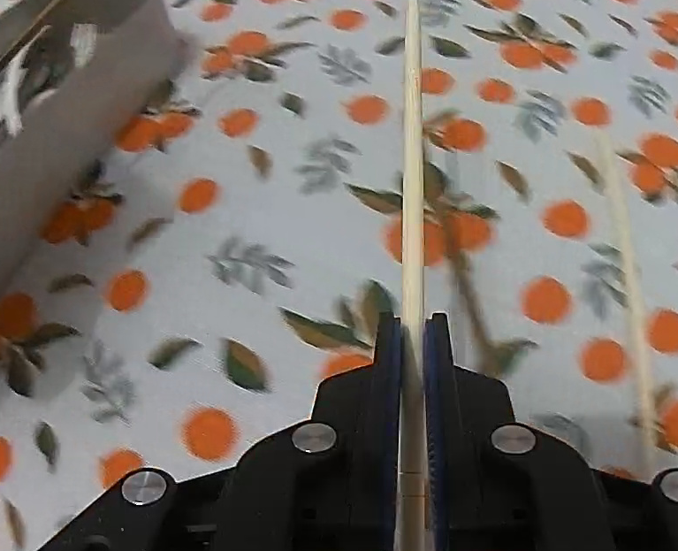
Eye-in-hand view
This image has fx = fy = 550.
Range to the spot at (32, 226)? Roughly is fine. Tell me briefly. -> About 246 mm from the camera.
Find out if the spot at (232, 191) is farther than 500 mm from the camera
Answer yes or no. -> No
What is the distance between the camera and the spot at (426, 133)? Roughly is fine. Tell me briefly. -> It's about 259 mm away.
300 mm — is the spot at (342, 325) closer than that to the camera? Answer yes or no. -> Yes
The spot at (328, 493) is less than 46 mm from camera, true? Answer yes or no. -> No
